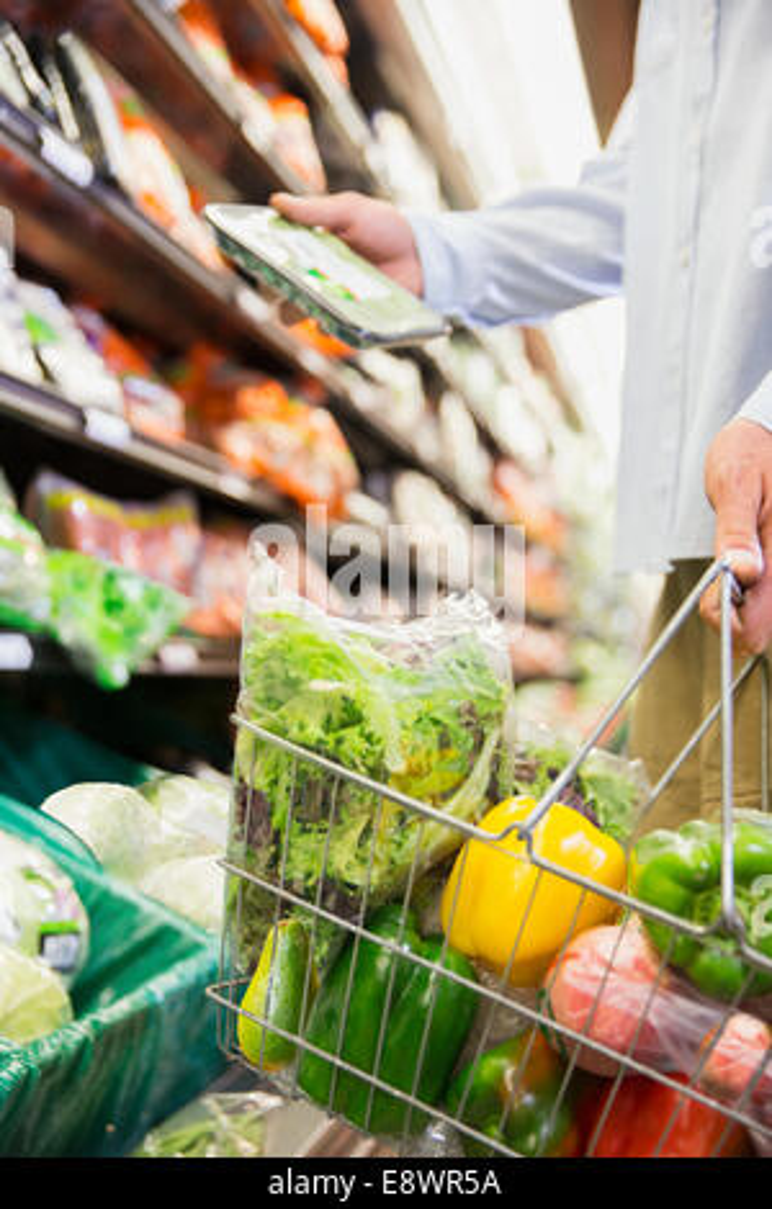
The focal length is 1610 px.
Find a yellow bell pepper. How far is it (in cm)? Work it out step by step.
Location: (528, 891)
Edges: (459, 950), (598, 829)
Size in the image = sqrt((598 - 459)**2 + (950 - 829)**2) = 184 px
True size ~ 8.7 cm
Distance from the camera = focal length * true size / size in the image = 1610 * 8.7 / 184 = 76.1 cm
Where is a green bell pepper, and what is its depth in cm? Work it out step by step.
Location: (405, 1030)
Edges: (358, 1125), (413, 917)
Size in the image = sqrt((413 - 358)**2 + (1125 - 917)**2) = 215 px
True size ~ 10.3 cm
Distance from the camera = focal length * true size / size in the image = 1610 * 10.3 / 215 = 77.1 cm
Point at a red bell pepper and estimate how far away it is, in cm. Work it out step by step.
Location: (660, 1117)
Edges: (590, 1115), (747, 1135)
Size in the image = sqrt((747 - 590)**2 + (1135 - 1115)**2) = 158 px
True size ~ 7.0 cm
Distance from the camera = focal length * true size / size in the image = 1610 * 7.0 / 158 = 71.3 cm
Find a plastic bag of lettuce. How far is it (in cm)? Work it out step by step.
Location: (361, 729)
Edges: (248, 971), (449, 600)
Size in the image = sqrt((449 - 248)**2 + (971 - 600)**2) = 422 px
True size ~ 21.2 cm
Distance from the camera = focal length * true size / size in the image = 1610 * 21.2 / 422 = 80.9 cm
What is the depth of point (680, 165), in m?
1.248
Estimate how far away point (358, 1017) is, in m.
0.769
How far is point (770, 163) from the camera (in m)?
1.184
